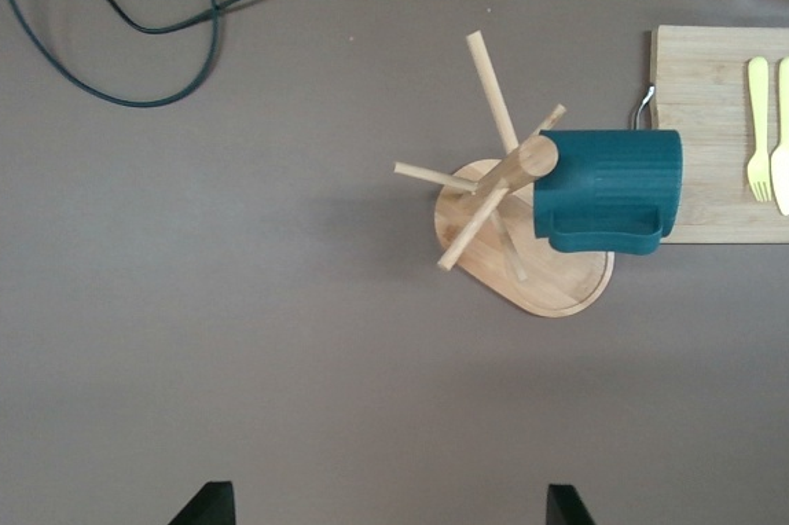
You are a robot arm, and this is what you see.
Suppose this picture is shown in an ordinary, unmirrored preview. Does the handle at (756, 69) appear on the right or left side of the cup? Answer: right
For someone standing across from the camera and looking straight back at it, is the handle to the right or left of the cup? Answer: left
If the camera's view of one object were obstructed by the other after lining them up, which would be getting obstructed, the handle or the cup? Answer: the handle
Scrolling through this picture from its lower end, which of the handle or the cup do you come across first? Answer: the cup
